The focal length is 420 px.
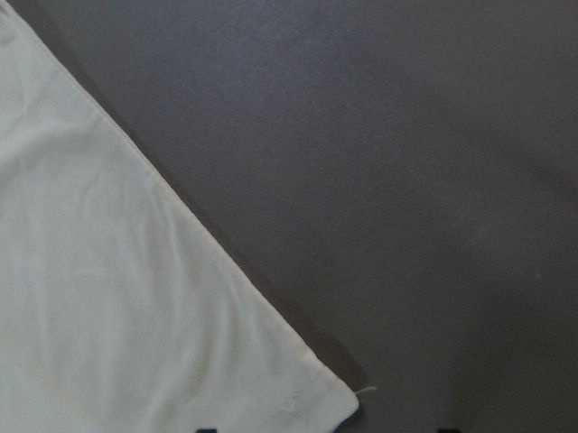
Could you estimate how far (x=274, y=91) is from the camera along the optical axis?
0.620ft

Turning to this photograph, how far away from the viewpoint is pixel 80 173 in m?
0.207

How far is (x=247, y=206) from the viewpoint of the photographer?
18.5 cm

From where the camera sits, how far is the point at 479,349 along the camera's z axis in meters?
0.155

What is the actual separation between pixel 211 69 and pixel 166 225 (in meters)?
0.077

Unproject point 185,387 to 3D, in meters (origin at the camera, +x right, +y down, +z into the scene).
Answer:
(-0.045, 0.075, 0.181)

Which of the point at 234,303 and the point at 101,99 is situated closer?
the point at 234,303

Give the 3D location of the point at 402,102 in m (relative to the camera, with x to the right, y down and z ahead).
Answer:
(0.047, -0.047, 0.174)

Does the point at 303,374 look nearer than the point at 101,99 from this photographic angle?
Yes

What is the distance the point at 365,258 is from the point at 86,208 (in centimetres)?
13.7

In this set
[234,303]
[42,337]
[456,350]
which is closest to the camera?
[456,350]

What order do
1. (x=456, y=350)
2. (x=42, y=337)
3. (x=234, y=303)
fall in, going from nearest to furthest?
(x=456, y=350)
(x=234, y=303)
(x=42, y=337)

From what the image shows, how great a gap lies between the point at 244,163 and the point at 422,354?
10.8 cm

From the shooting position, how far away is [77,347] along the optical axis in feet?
0.642

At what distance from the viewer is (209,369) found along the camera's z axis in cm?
17.9

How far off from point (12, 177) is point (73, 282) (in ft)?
0.226

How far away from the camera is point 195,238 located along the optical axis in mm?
188

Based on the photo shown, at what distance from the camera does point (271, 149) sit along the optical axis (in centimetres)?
18.6

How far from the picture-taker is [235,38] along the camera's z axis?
197 mm

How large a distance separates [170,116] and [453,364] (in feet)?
0.537

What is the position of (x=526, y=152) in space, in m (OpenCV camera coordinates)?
(0.090, -0.024, 0.160)

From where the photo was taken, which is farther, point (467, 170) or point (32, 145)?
point (32, 145)

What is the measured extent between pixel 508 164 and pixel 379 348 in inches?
3.43
